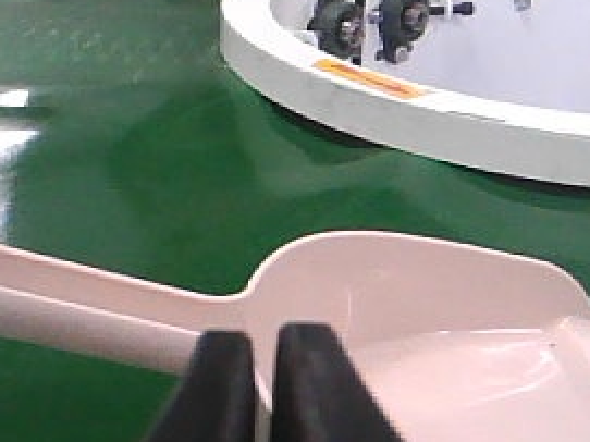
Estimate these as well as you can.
closer: the point at (188,338) or the point at (96,35): the point at (188,338)
dist the point at (534,240) to the point at (369,9): 553 millimetres
the point at (369,9) camera depth: 1070 millimetres
measured depth of the point at (501,260): 459 millimetres
the point at (9,325) camera distance: 324 millimetres
direct distance the point at (96,35)–the point at (188,338): 588 millimetres
the point at (534,240) observed depth: 566 millimetres
